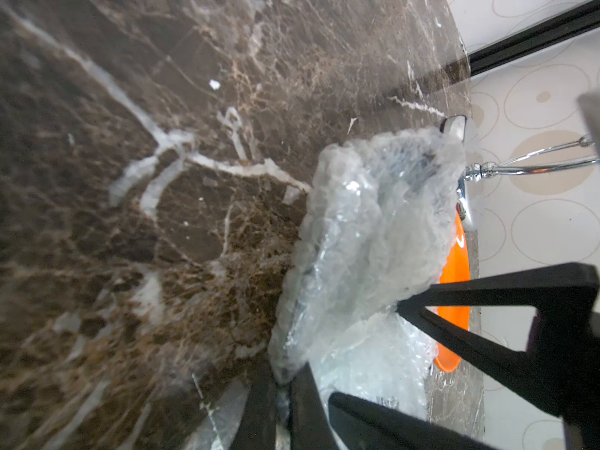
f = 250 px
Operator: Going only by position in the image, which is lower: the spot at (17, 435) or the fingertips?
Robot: The spot at (17, 435).
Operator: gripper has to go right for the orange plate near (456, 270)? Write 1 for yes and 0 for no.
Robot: 1
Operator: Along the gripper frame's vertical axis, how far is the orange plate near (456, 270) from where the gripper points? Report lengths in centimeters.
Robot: 8.4 centimeters down.
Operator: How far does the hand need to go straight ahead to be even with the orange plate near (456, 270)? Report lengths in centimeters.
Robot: Approx. 16.9 centimeters.
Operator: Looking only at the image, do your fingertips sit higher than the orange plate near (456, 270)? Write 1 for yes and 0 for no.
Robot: 0.
